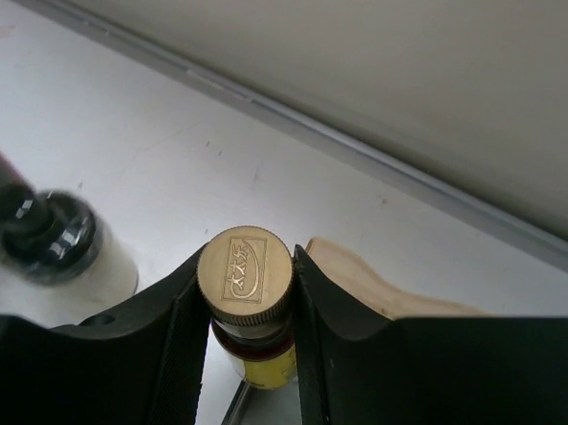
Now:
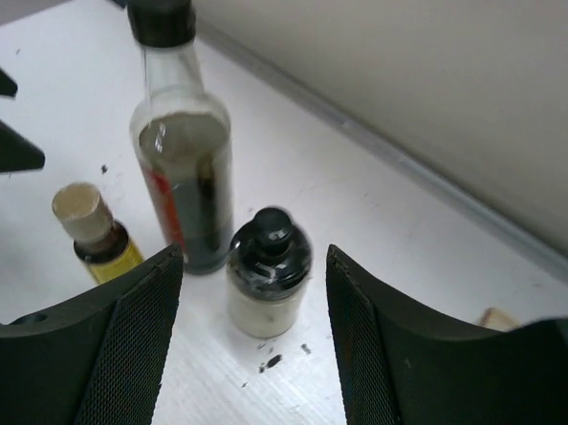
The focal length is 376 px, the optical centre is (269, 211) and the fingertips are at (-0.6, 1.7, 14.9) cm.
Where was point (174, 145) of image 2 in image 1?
out of view
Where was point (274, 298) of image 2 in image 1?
[67, 275]
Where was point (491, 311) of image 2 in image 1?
[313, 241]
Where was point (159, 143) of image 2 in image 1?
out of view
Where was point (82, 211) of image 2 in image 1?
out of view
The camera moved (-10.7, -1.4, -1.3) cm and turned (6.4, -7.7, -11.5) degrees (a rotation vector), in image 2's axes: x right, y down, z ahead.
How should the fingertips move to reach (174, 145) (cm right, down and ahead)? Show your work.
Match in image 1: out of view, so can't triangulate
Depth by eye ≈ 22.4 cm
Right of the camera = (x − centre x) × depth ÷ focal length = (174 − 269) × 22.4 ÷ 376 = -5.7 cm
Down from the camera = (y − centre y) × depth ÷ focal length = (145 − 211) × 22.4 ÷ 376 = -3.9 cm
From the fingertips = (right, down, depth) − fingertips = (-5.7, -3.9, 22.4) − (-0.6, 1.7, 14.9) = (-5.1, -5.6, 7.5) cm
If I closed now, would that point be between the fingertips? no
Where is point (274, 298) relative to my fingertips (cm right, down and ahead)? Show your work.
Match in image 1: (67, 275)
Lens distortion: small
With the camera's turn undone = (67, 275) rotated by (-6.4, 7.7, 11.5) degrees = (113, 278)
Shift in x = 113 − 274 = -161 px
Pixels from centre = 113 − 269 = -156 px
Depth = (focal length × move right − pixels from centre × move ahead) ÷ shift = (376 × (-10.7) − (-156) × (-1.3)) ÷ (-161) = (-4023.2 − 202.8) ÷ (-161) = -4226 ÷ (-161) = 26.2 cm
Right of the camera = (x − centre x) × depth ÷ focal length = (274 − 269) × 26.2 ÷ 376 = 0.3 cm
Down from the camera = (y − centre y) × depth ÷ focal length = (298 − 211) × 26.2 ÷ 376 = 6.1 cm
From the fingertips = (right, down, depth) − fingertips = (0.3, 6.1, 26.2) − (-0.6, 1.7, 14.9) = (0.9, 4.4, 11.3) cm
If I closed now, would that point be between the fingertips? no
